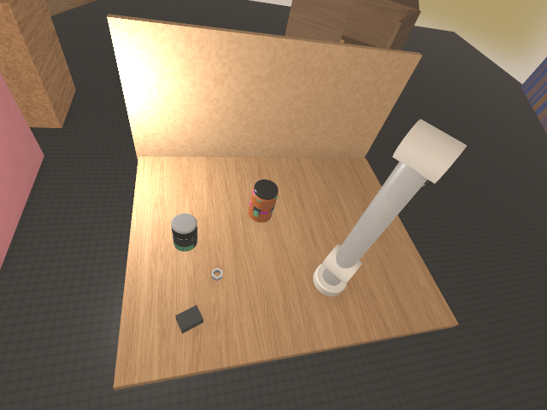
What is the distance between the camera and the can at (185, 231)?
approx. 85.5 centimeters
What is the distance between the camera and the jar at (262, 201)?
approx. 96.8 centimeters
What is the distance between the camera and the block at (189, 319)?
approx. 78.3 centimeters
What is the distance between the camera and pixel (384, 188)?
approx. 61.0 centimeters
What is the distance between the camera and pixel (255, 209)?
approx. 101.3 centimeters
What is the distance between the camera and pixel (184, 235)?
approx. 86.1 centimeters
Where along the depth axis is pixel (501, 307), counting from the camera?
approx. 176.3 centimeters
